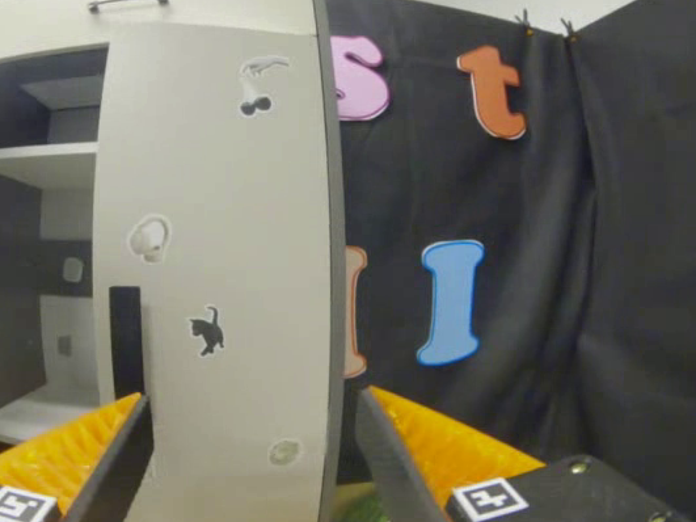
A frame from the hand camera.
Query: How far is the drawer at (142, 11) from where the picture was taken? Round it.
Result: Approximately 42 centimeters.
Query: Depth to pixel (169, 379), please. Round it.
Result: Maybe 42 centimeters.
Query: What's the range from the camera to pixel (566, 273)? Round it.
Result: Roughly 101 centimeters from the viewpoint.
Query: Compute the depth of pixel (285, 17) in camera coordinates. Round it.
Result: It's about 47 centimeters away.
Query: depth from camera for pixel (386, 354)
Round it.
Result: 90 centimeters from the camera.
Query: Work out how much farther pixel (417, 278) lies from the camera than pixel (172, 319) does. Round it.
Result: By about 49 centimeters.
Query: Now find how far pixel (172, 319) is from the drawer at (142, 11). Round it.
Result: They're about 46 centimeters apart.
